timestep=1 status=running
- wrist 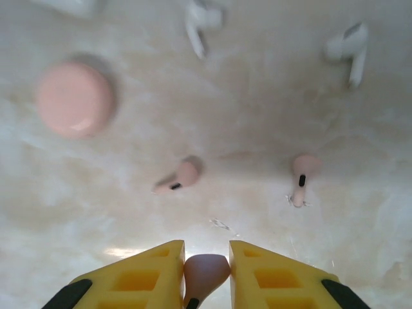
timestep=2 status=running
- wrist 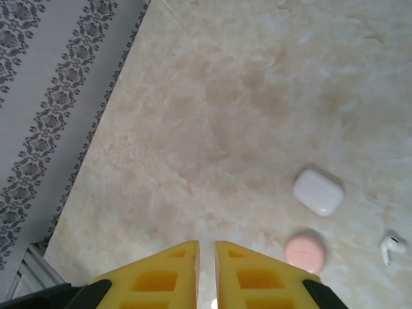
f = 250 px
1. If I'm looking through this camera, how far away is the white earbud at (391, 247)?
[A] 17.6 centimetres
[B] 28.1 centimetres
[B]
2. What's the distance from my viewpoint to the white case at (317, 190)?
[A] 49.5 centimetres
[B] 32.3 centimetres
[B]
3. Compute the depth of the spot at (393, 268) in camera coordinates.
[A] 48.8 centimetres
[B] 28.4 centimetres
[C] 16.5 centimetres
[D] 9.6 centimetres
[B]
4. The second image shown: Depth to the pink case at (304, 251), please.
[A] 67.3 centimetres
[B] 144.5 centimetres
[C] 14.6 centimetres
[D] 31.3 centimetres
[D]
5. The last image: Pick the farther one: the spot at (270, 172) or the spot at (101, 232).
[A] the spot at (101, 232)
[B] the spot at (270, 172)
[A]
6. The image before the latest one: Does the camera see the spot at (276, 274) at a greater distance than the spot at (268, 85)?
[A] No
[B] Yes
[A]
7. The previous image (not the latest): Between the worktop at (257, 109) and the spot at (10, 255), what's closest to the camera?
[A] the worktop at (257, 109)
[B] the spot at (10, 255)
[A]
